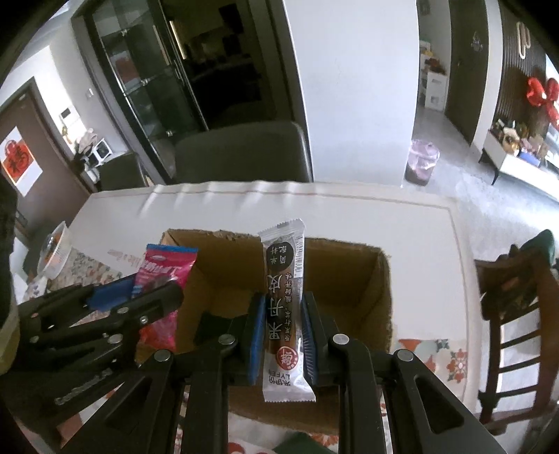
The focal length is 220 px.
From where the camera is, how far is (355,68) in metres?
0.723

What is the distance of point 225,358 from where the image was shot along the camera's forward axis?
0.068 metres

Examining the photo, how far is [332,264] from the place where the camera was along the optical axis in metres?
0.198

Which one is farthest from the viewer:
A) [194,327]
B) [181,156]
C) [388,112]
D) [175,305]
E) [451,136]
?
[451,136]

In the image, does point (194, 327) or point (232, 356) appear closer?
point (232, 356)

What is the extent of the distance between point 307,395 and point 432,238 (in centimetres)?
34.6

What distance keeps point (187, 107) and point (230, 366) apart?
160.1 cm

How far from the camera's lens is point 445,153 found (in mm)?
1529

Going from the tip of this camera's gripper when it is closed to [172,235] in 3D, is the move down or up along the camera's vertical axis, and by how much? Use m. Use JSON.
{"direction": "up", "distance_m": 0.042}

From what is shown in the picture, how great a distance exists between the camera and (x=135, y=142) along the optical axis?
1.434 m

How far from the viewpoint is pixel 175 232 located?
22.1 centimetres

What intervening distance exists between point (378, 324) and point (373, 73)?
1.076 meters

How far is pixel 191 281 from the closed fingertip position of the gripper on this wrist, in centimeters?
19.1

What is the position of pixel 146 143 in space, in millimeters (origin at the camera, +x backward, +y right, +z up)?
(-1474, -1203, 858)

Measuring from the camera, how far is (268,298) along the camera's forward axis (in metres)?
0.108

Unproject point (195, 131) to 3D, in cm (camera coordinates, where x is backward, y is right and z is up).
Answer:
(-133.6, -63.6, 79.8)

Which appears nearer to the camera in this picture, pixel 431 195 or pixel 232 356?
pixel 232 356

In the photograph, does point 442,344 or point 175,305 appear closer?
point 175,305

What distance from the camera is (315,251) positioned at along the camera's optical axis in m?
0.188

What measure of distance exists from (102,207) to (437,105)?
368.0 cm

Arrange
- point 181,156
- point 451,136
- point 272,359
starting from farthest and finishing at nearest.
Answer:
point 451,136 > point 181,156 > point 272,359

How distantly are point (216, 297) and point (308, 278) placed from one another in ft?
0.536

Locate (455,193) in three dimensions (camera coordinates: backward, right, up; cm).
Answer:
(-124.0, 132.7, 36.4)

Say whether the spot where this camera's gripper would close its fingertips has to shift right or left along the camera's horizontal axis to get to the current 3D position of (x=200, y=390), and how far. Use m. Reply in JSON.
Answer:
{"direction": "left", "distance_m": 0.026}

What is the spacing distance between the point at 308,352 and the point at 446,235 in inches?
14.76

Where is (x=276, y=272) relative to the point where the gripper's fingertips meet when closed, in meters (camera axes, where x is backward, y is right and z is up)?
(0.017, -0.005, 0.020)

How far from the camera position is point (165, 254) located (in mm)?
147
